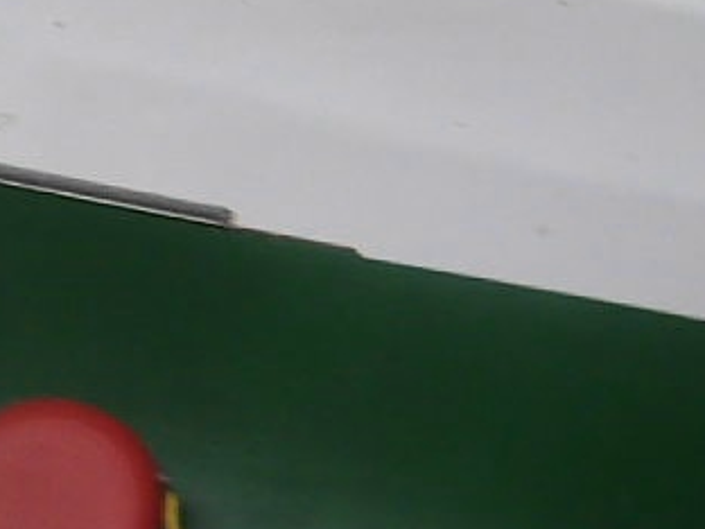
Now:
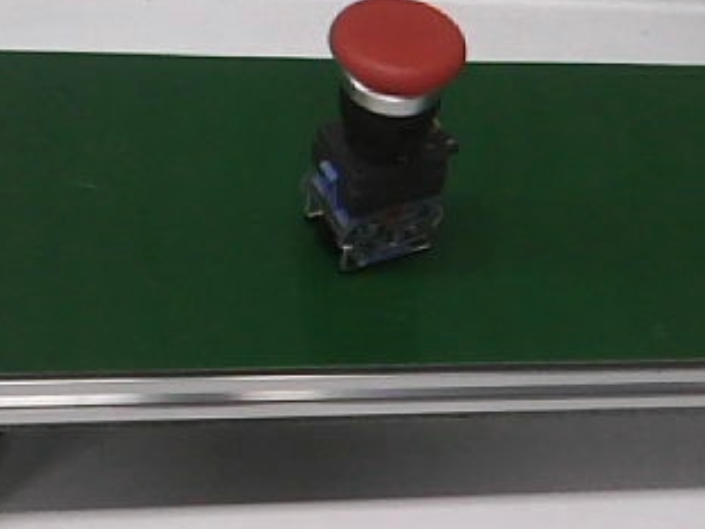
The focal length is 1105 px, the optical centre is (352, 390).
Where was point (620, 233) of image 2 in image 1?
out of view
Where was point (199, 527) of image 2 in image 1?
out of view
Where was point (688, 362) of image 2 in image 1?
out of view
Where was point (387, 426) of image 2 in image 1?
out of view
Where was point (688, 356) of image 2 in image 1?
out of view
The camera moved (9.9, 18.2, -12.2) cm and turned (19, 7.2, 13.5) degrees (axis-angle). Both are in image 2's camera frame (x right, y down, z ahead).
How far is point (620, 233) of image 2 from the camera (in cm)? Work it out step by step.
In image 1: out of view, so can't triangulate
Depth by eye: about 37.3 cm
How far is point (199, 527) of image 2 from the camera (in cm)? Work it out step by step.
In image 1: out of view, so can't triangulate
Depth by eye: about 36.6 cm
